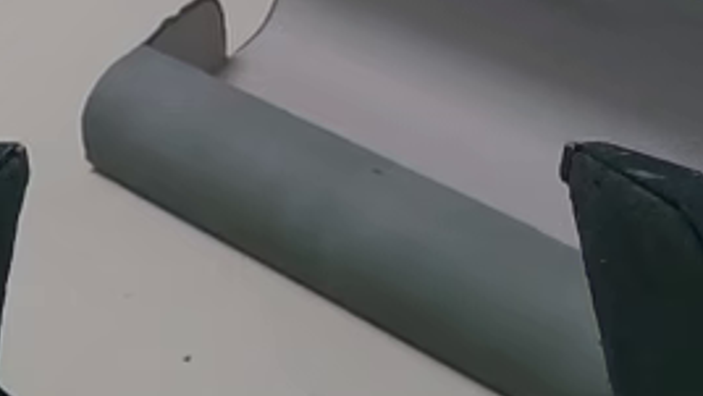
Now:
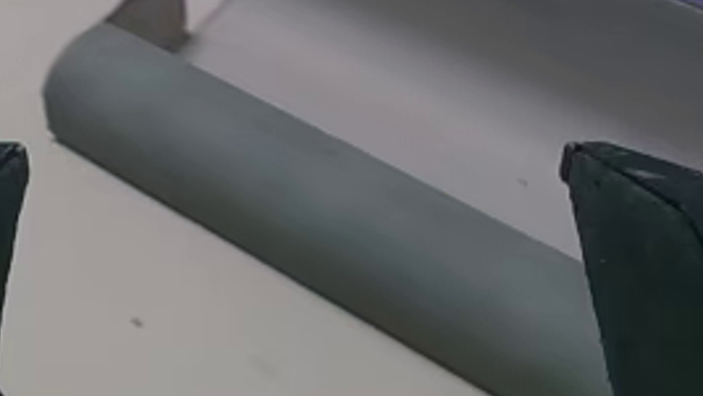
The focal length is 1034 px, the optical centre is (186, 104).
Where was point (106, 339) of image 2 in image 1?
[151, 379]
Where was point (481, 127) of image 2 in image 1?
[536, 148]
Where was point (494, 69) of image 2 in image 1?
[548, 87]
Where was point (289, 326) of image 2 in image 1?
[346, 362]
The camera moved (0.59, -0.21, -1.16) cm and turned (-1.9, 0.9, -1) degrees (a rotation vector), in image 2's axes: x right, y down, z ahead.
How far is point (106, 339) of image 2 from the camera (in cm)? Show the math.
In image 1: (151, 379)
Lens distortion: small
With the camera's turn undone = (151, 379) rotated by (1.9, -0.9, 1) degrees = (131, 342)
Parallax in x = 131 − 106 = 25 px
Pixels from centre = 131 − 186 = -55 px
Depth = (focal length × move right − pixels from centre × move ahead) / parallax = (1034 × 0.59 − (-55) × (-1.16)) / 25 = (610.06 − 63.8) / 25 = 546.26 / 25 = 21.9 cm
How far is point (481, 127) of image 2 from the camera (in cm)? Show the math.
In image 1: (536, 148)
Lens distortion: small
With the camera's turn undone = (536, 148) rotated by (1.9, -0.9, 1) degrees = (517, 119)
Parallax in x = 517 − 481 = 36 px
Pixels from centre = 517 − 186 = 331 px
Depth = (focal length × move right − pixels from centre × move ahead) / parallax = (1034 × 0.59 − 331 × (-1.16)) / 36 = (610.06 − (-383.96)) / 36 = 994.02 / 36 = 27.6 cm
